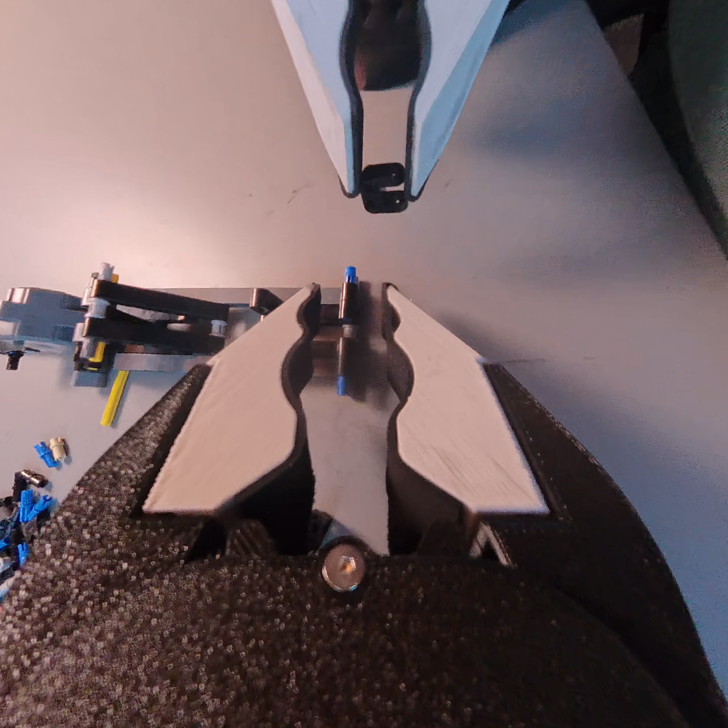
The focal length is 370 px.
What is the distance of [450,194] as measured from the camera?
16.8 cm

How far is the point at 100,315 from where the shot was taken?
15.0cm

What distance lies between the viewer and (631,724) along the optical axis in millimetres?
44

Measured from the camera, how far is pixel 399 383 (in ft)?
0.361

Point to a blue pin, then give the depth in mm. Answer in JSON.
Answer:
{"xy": [351, 273], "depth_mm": 163}

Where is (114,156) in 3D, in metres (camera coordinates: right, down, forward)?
(-0.168, -0.141, 0.235)

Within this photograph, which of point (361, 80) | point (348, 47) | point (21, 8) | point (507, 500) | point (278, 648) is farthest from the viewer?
point (21, 8)

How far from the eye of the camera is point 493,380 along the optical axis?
0.093m

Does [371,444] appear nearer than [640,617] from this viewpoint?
No

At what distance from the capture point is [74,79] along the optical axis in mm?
262

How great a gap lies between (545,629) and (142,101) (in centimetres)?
33.3

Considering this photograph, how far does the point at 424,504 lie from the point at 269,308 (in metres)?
0.112

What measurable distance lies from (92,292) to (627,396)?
209 millimetres

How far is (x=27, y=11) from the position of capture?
29.8 centimetres

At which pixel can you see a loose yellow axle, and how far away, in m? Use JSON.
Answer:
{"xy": [115, 397], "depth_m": 0.197}

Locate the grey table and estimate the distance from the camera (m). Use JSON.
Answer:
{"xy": [151, 103], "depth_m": 0.234}

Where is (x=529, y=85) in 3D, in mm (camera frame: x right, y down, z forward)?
(77, -130, 164)

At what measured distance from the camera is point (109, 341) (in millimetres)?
152

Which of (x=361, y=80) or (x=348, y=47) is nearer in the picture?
(x=348, y=47)

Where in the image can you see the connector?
(384, 187)

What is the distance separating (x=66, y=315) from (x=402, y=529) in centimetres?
17.3
